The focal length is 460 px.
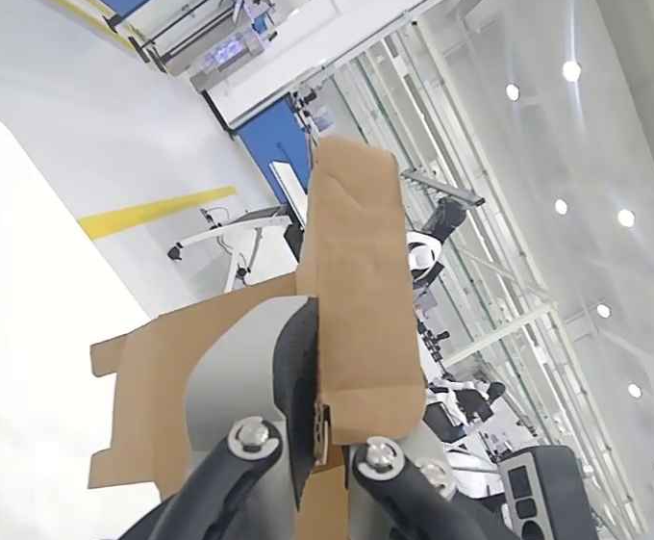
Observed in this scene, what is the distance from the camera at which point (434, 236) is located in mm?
2840

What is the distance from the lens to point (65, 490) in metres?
0.353

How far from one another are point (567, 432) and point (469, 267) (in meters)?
2.587

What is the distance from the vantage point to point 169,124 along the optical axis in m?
4.024

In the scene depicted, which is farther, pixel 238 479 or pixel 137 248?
pixel 137 248

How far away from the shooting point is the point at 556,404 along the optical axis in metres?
5.978

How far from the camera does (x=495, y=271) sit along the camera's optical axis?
6.177 metres

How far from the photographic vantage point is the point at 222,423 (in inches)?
3.89

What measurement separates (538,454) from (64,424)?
390mm

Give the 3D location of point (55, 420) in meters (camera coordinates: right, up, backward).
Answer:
(-0.245, -0.133, -0.389)

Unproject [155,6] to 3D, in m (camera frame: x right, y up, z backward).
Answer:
(-1.497, 2.284, -4.201)

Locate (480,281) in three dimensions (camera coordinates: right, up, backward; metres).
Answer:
(2.034, -0.159, -6.166)

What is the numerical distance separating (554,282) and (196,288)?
16.329 ft

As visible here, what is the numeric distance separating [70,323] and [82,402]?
9.8cm

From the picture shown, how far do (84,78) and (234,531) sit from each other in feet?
10.840

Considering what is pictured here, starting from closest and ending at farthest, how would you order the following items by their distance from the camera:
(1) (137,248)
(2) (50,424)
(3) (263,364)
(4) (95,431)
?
(3) (263,364) → (2) (50,424) → (4) (95,431) → (1) (137,248)

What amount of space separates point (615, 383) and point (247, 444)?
698.4cm

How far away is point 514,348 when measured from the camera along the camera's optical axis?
19.827 ft

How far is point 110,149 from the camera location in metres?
2.601

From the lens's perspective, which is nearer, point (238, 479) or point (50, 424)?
point (238, 479)

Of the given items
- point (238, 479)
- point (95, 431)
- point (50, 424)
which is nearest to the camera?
point (238, 479)

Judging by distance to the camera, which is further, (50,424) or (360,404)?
(50,424)

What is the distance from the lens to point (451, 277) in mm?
6229
